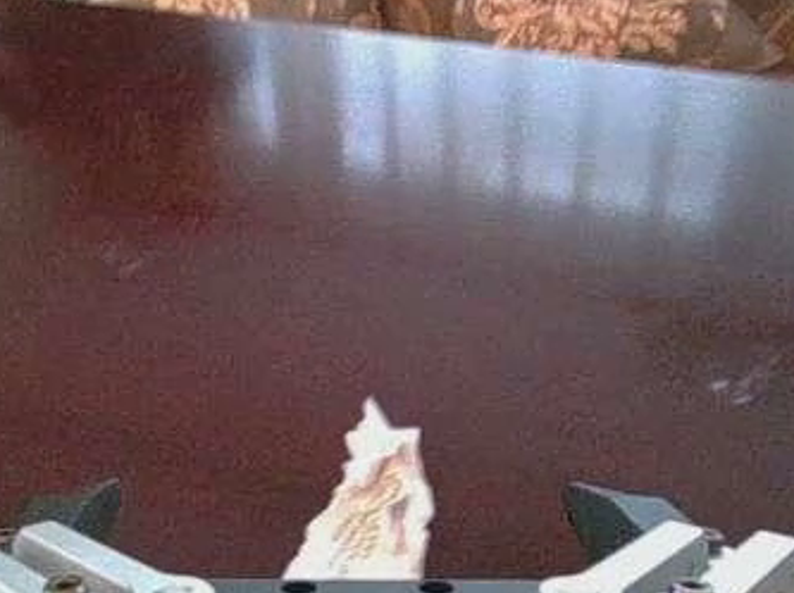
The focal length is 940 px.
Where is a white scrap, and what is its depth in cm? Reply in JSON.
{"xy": [366, 506], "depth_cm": 25.7}
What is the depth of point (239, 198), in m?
0.397
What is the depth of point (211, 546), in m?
0.251
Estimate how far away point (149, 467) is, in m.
0.275
